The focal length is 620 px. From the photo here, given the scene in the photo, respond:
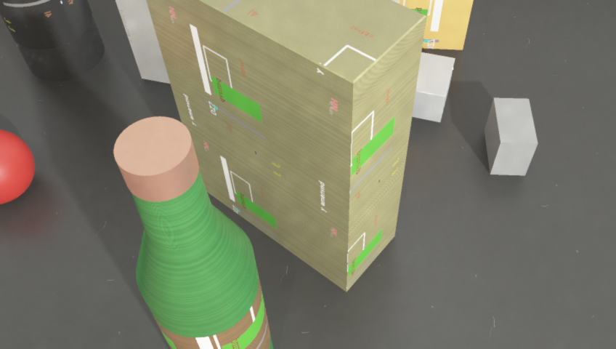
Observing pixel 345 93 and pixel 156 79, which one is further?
pixel 156 79

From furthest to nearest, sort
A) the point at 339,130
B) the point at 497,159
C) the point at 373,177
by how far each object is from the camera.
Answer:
1. the point at 497,159
2. the point at 373,177
3. the point at 339,130

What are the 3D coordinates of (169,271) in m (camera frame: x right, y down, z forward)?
(-0.063, 0.044, 0.281)

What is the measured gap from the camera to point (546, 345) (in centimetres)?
42.5

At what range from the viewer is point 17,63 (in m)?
0.617

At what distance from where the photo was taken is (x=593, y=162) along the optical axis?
51.8cm

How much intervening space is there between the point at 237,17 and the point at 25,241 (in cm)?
28.7

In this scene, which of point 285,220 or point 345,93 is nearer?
point 345,93

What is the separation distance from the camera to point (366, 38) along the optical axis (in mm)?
304

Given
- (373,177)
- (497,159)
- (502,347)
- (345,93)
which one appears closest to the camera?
(345,93)

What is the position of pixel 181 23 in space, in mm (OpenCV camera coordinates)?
(-73, -87, 357)

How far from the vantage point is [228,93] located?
0.374 metres

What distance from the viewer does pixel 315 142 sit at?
344 mm

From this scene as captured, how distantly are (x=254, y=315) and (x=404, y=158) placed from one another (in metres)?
0.142

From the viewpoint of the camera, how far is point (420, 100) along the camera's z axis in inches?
21.12

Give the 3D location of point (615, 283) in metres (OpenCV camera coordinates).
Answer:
(0.223, 0.079, 0.451)

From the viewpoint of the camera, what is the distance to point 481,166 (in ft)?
1.705

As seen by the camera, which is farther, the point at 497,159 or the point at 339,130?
the point at 497,159

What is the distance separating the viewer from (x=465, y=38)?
617 millimetres

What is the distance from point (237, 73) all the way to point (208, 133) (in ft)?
0.301

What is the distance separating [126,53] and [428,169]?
322 mm

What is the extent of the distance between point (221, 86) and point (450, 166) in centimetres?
23.0

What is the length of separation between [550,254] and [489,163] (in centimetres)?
9.1
